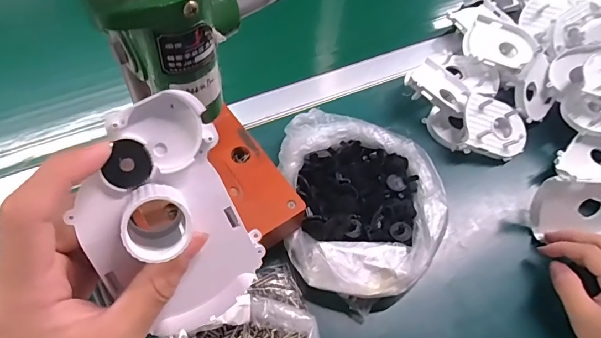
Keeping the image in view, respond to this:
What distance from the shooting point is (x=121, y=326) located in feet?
0.52

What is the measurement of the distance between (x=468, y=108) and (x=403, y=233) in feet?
0.56

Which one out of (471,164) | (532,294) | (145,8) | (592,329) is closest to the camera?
(145,8)

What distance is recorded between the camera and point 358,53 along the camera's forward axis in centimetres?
122.4

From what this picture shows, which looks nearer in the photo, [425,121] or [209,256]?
[209,256]

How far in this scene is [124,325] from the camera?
0.521ft

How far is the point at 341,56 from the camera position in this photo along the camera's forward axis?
4.063 feet

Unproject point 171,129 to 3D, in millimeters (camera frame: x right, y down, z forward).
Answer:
(-56, -17, 173)

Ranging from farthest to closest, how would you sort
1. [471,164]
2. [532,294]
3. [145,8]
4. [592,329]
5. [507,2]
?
1. [507,2]
2. [471,164]
3. [532,294]
4. [592,329]
5. [145,8]

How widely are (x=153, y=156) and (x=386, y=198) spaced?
0.30 meters

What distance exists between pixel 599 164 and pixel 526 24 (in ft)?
0.67

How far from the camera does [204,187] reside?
0.18m

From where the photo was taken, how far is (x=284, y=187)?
0.36m

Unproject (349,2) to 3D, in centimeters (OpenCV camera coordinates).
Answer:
(12.9, -45.3, 112.1)

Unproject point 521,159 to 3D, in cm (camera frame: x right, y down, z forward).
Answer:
(24.6, -1.1, 48.7)

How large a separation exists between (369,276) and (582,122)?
0.965 ft

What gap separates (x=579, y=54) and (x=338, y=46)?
31.18 inches

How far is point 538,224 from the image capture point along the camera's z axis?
42.8 cm

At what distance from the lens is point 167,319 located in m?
0.18

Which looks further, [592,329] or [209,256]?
[592,329]

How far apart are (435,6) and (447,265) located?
0.77 meters

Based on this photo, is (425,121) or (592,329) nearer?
(592,329)

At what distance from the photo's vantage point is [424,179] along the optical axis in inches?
17.15
